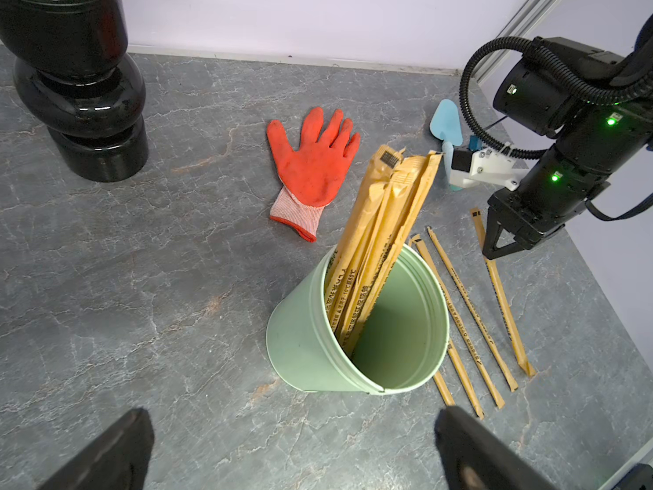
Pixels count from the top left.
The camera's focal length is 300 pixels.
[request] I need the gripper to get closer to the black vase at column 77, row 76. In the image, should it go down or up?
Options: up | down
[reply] up
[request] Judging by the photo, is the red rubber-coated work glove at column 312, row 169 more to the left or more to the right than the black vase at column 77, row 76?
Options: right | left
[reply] right
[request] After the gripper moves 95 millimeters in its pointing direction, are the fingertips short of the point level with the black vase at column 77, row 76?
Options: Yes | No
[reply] Yes
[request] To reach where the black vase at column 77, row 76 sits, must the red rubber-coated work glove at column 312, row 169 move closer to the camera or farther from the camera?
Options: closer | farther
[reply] closer
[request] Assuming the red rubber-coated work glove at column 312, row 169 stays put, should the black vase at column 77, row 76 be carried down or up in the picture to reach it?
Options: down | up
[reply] down
